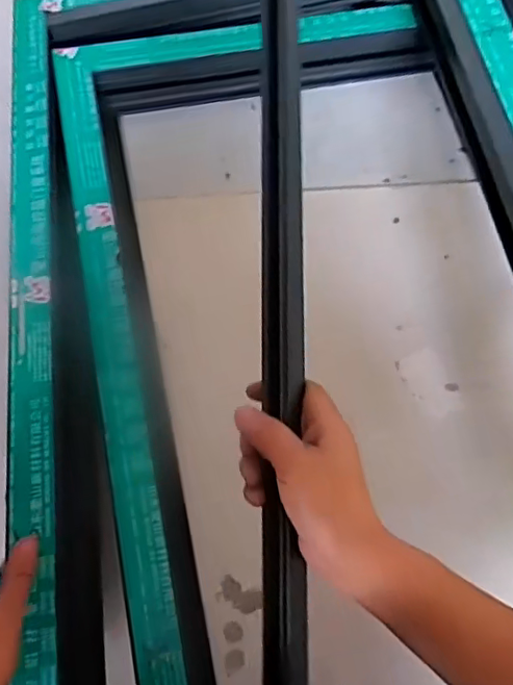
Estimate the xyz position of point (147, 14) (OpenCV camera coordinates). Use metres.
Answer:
(-0.146, -0.426, 0.761)

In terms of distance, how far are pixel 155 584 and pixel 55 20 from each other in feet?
2.272

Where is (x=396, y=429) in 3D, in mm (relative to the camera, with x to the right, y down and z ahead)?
(151, 97, 656)

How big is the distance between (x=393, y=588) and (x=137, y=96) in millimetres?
680

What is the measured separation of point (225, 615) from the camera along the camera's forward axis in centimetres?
57.1

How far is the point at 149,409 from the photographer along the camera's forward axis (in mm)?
578

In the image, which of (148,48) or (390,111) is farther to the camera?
(390,111)

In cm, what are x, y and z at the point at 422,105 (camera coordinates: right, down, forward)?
(22.3, -32.4, 83.4)

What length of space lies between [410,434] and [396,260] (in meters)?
0.220

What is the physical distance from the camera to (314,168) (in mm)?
793

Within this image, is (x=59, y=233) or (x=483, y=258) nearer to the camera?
(x=59, y=233)

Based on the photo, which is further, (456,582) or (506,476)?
(506,476)

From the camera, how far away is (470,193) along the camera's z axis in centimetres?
77.3

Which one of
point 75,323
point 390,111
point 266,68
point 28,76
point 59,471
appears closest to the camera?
point 266,68

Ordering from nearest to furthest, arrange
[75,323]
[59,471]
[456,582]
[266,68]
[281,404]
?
1. [456,582]
2. [281,404]
3. [266,68]
4. [59,471]
5. [75,323]

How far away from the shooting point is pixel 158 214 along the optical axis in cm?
73.5

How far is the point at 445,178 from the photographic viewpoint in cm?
79.1

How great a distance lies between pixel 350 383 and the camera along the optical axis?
67.5cm

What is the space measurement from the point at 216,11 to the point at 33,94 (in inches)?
10.21

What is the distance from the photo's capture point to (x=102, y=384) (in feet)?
1.892

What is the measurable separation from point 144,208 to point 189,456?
321 mm

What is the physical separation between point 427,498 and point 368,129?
1.638 feet

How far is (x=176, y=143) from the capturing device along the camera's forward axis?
0.758 metres
